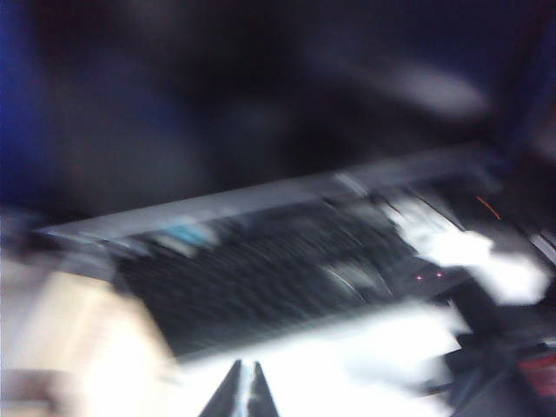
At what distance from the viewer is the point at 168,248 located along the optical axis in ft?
1.500

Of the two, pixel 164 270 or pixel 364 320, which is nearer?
pixel 164 270

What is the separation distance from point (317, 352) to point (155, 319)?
0.179 meters

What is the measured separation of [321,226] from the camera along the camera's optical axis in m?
0.533

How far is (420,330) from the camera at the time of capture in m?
0.498

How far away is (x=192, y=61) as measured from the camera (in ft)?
0.923

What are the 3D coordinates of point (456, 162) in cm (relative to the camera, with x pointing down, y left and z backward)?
(-6.7, -24.6, -56.9)

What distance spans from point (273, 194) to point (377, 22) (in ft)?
0.603

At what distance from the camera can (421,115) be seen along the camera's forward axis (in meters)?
0.463

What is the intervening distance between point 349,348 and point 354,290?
0.217 feet

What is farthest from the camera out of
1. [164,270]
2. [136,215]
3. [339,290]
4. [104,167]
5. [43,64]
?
[339,290]

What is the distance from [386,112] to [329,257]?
0.616ft

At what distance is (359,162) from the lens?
1.478ft

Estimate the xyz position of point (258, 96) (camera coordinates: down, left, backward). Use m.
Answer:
(-0.094, 0.022, -0.328)

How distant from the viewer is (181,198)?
1.131 ft

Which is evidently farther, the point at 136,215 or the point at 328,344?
the point at 328,344

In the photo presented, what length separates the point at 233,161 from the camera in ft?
1.156
